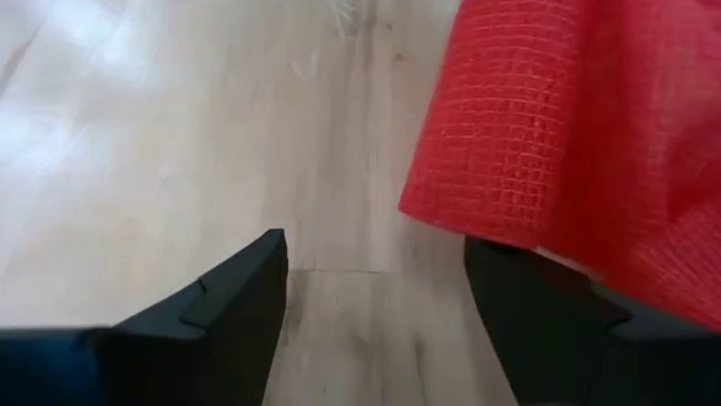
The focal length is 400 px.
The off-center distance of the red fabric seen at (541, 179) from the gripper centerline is 34 mm to the right.
